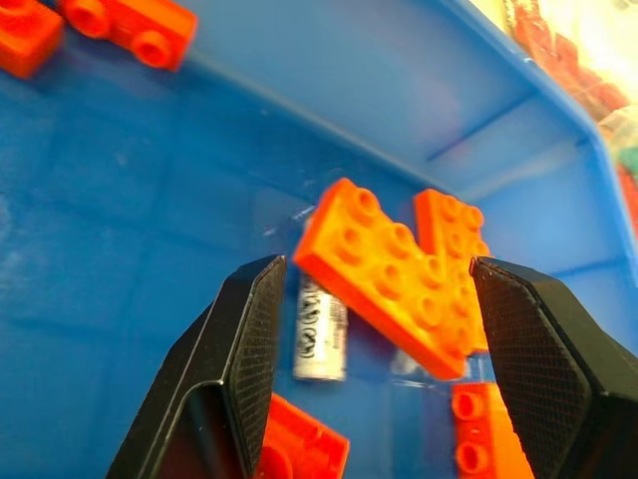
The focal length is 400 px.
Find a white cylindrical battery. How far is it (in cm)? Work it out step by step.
Location: (322, 314)
Edges: (319, 379), (324, 290)
Size in pixels = √((324 - 319)² + (379 - 290)²) = 89 px
Real size ≈ 2.6 cm
Distance from the camera = focal length · real size / size in pixels = 400 · 2.6 / 89 = 11.7 cm
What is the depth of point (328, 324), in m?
0.118
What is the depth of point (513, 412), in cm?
7.7
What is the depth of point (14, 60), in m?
0.093
